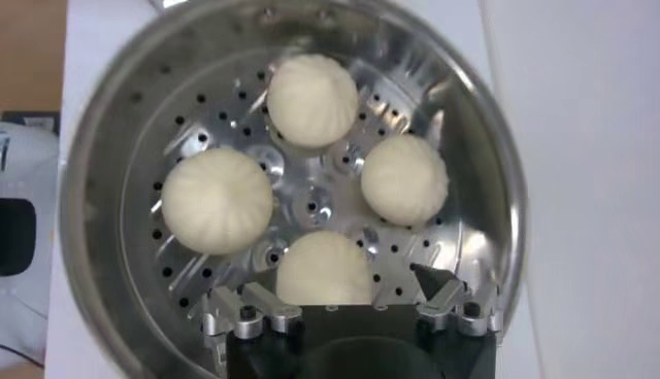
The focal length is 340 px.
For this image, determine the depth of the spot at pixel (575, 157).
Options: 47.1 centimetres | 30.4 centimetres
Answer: 47.1 centimetres
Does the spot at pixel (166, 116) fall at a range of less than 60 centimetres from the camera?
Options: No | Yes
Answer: Yes
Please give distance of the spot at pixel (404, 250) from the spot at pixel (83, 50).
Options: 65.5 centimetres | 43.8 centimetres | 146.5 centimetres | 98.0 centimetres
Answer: 43.8 centimetres
